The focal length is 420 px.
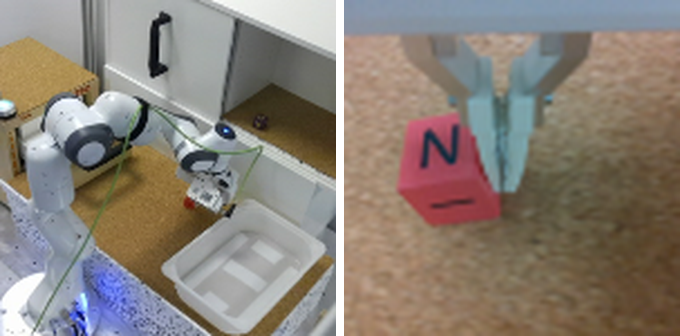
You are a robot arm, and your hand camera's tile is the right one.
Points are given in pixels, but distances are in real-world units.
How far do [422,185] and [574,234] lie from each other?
0.213ft

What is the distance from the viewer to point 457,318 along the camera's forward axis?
0.166m

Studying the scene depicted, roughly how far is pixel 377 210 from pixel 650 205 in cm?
12.5

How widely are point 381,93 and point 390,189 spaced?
68 mm

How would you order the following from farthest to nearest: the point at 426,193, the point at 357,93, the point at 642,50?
the point at 357,93, the point at 642,50, the point at 426,193

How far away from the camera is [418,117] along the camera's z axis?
0.752 feet

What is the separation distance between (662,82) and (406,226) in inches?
5.48

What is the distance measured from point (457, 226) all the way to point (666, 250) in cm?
8.7

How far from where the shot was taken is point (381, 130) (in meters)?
0.230

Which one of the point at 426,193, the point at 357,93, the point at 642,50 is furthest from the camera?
the point at 357,93

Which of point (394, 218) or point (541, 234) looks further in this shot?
point (394, 218)

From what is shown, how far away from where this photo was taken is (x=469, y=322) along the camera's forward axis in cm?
16.5

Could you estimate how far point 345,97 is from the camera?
0.821 feet

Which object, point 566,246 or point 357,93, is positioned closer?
point 566,246

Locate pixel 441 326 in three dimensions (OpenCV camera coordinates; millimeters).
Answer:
(-29, 62, 166)

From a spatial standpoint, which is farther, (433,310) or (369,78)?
(369,78)

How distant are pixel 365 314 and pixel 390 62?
15.1cm

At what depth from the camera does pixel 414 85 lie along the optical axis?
24.3 centimetres

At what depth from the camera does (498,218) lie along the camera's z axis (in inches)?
7.30

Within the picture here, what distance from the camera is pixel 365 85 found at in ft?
0.827

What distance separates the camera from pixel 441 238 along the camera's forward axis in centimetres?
18.7

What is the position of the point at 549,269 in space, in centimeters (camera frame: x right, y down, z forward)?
(1.3, 4.1, 16.8)

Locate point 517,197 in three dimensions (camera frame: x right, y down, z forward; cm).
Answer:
(0.1, 1.3, 18.9)
